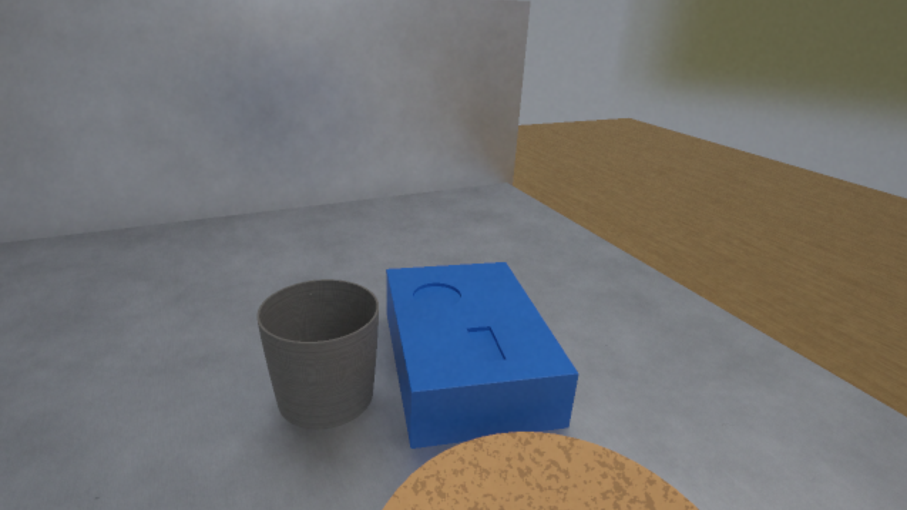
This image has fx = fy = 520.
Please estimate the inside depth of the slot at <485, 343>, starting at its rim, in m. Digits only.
0.004
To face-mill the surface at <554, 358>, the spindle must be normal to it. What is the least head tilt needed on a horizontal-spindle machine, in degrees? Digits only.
90
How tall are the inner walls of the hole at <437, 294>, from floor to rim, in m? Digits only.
0.003
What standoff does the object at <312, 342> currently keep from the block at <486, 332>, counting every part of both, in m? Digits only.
0.016
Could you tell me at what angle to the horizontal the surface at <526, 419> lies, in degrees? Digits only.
90
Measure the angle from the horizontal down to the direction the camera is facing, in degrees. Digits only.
26
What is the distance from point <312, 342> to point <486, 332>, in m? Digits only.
0.134
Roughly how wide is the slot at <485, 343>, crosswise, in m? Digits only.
0.019
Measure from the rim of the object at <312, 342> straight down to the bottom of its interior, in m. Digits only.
0.072
